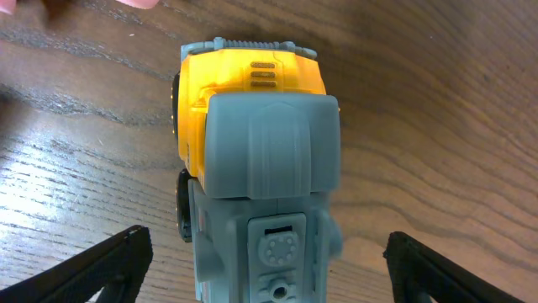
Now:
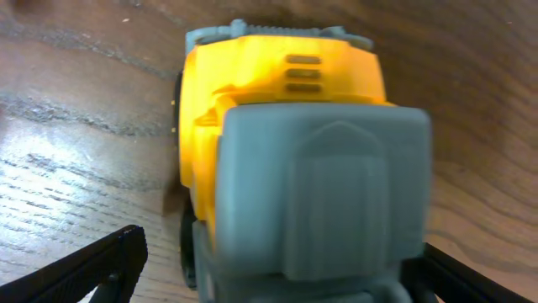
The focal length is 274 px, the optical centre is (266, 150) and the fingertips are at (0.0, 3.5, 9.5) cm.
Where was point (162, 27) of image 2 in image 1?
[160, 40]
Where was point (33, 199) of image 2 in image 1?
[55, 176]
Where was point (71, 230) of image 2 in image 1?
[86, 202]
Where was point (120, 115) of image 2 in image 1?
[127, 109]
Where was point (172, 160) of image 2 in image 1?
[168, 144]
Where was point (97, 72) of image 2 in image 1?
[108, 75]
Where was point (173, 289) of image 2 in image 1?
[169, 252]
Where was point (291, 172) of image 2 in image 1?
[250, 132]
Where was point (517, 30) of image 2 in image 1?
[438, 43]
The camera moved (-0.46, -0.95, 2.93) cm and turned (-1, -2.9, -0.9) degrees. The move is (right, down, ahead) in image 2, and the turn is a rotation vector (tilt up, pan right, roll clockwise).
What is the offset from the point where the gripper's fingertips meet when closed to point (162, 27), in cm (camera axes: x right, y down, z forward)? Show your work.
In image 1: (160, 40)
Lens distortion: small
Without the rotation = (160, 40) rotated by (1, 2.9, 0.9) degrees = (177, 35)
Shift in x = 177 - 162 = 15 px
Pixels from centre = 177 - 266 = -89 px
Depth = (focal length * move right - pixels from centre * move ahead) / shift = (274 * (-0.46) - (-89) * 2.93) / 15 = (-126.04 - (-260.77)) / 15 = 134.73 / 15 = 9.0 cm
Right of the camera = (x - centre x) * depth / focal length = (162 - 266) * 9.0 / 274 = -3.4 cm
Down from the camera = (y - centre y) * depth / focal length = (27 - 150) * 9.0 / 274 = -4.0 cm
From the fingertips = (right, down, depth) - fingertips = (-3.4, -4.0, 9.0) - (0.0, 3.5, 9.5) = (-3.4, -7.5, -0.5) cm
Between the fingers? no
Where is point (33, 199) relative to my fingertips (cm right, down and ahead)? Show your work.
In image 1: (55, 176)
Lens distortion: small
Without the rotation = (55, 176) rotated by (1, 2.9, 0.9) degrees = (76, 167)
Shift in x = 76 - 33 = 43 px
Pixels from centre = 76 - 266 = -190 px
Depth = (focal length * move right - pixels from centre * move ahead) / shift = (274 * (-0.46) - (-190) * 2.93) / 43 = (-126.04 - (-556.7)) / 43 = 430.66 / 43 = 10.0 cm
Right of the camera = (x - centre x) * depth / focal length = (33 - 266) * 10.0 / 274 = -8.5 cm
Down from the camera = (y - centre y) * depth / focal length = (199 - 150) * 10.0 / 274 = 1.8 cm
From the fingertips = (right, down, depth) - fingertips = (-8.5, 1.8, 10.0) - (0.0, 3.5, 9.5) = (-8.5, -1.7, 0.5) cm
Between the fingers? no
